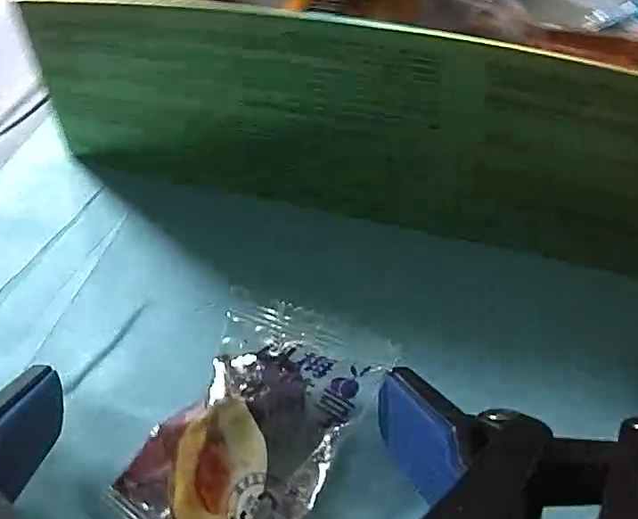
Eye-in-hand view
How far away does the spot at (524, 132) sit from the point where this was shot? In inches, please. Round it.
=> About 6 inches.
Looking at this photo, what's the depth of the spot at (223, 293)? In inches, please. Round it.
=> About 8 inches.
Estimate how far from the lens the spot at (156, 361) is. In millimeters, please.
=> About 177 millimeters.
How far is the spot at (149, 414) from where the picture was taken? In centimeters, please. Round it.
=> About 17 centimeters.
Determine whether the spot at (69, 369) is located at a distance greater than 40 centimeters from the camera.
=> No.
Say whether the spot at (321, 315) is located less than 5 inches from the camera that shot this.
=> No.
